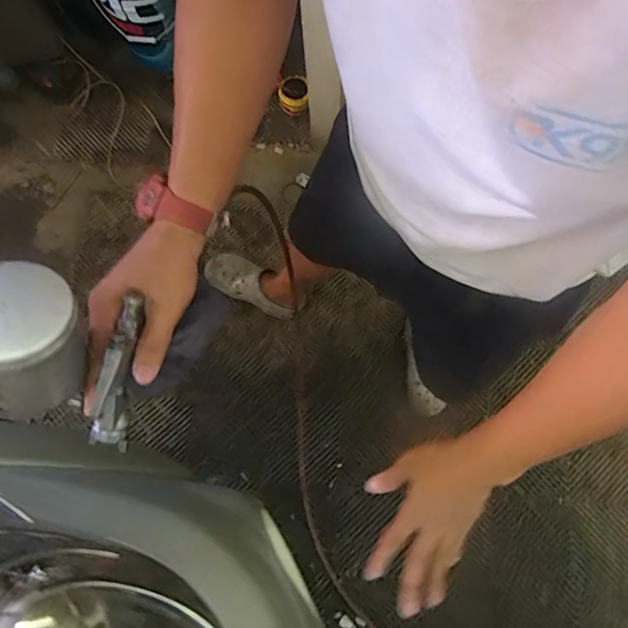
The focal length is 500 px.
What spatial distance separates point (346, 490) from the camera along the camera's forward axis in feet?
4.318

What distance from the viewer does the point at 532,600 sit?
50.03 inches

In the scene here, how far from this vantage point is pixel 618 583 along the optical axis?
1.265m

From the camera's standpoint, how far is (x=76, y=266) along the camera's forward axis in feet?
5.543

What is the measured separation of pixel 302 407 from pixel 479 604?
67.5 cm

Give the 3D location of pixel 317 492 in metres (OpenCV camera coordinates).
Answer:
(0.013, 0.468, 1.326)

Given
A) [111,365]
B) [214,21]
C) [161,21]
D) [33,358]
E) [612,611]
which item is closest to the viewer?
[33,358]

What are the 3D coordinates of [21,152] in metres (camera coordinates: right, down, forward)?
(-0.993, -0.550, 1.724)

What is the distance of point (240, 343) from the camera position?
138.0 cm

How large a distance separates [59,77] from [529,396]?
1791 millimetres

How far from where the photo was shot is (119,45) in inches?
68.81

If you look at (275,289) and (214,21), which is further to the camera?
(275,289)

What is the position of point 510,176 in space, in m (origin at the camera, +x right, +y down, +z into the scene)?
(0.123, -0.086, 0.300)

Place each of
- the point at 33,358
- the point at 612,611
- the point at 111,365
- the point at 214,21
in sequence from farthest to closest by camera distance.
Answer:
the point at 612,611, the point at 111,365, the point at 214,21, the point at 33,358

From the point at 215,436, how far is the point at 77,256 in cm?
81.2

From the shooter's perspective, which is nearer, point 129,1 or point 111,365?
point 111,365

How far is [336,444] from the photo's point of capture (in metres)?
1.362

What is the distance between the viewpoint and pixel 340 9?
31.0 centimetres

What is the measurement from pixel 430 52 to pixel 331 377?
46.98 inches

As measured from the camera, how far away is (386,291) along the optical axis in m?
1.471

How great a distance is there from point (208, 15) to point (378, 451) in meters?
1.174

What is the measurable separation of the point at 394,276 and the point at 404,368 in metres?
0.272

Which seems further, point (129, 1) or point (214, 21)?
point (129, 1)
